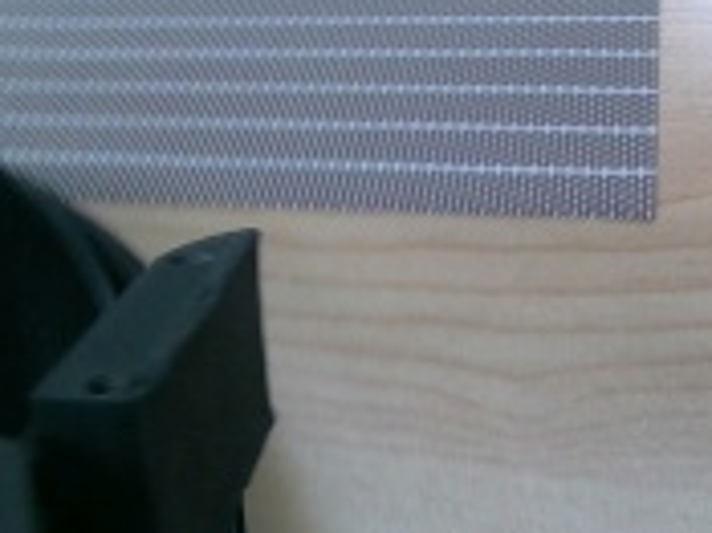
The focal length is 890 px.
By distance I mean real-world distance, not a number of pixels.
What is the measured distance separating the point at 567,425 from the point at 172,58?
14.9 cm

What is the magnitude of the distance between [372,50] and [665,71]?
75mm

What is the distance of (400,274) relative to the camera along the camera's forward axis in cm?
18.8

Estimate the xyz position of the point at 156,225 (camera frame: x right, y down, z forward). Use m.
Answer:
(-0.045, -0.010, 0.211)

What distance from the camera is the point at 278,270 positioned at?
0.644 feet

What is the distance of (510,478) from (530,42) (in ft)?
0.38

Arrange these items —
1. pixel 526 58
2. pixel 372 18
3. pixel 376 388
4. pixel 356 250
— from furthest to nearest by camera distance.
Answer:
1. pixel 372 18
2. pixel 526 58
3. pixel 356 250
4. pixel 376 388

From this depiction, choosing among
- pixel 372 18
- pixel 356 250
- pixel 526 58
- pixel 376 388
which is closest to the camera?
pixel 376 388

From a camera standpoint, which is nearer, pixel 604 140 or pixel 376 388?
pixel 376 388

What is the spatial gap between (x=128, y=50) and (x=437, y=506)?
159 mm

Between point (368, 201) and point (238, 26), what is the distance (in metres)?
0.08

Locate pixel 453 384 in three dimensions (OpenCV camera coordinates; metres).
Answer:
(0.019, 0.023, 0.170)

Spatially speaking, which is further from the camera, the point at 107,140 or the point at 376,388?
the point at 107,140

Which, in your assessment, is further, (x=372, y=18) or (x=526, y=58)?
(x=372, y=18)

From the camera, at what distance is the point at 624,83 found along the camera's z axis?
0.20 meters

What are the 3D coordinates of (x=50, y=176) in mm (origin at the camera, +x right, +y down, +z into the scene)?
(-75, -22, 229)

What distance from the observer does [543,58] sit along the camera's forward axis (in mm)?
215

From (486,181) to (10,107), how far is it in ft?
0.44

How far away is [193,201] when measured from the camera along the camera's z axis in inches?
8.40

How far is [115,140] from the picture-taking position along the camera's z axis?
0.23 metres

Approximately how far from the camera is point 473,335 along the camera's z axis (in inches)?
6.90

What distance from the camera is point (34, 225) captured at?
0.17m

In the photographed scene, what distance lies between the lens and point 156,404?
0.242 feet
